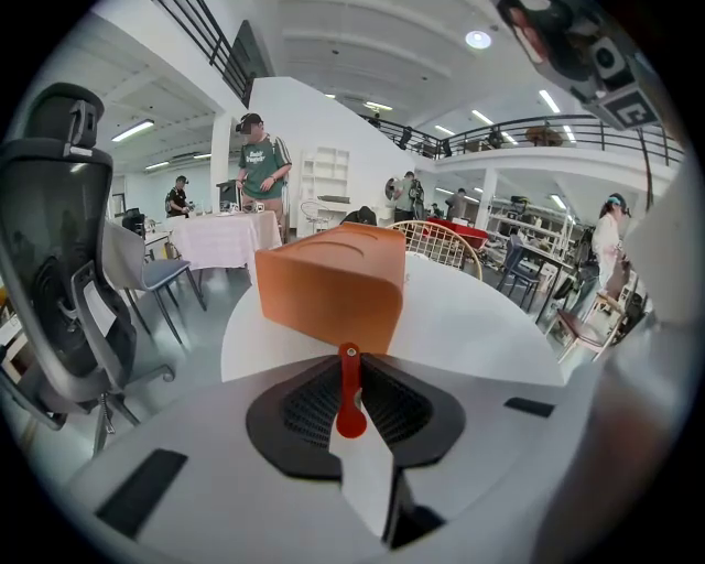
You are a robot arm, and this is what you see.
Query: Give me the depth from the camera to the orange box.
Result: 13.6 cm
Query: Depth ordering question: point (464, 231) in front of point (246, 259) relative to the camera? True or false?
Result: false
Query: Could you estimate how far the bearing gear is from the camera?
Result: not in this picture
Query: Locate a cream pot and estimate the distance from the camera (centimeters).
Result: no cream pot visible
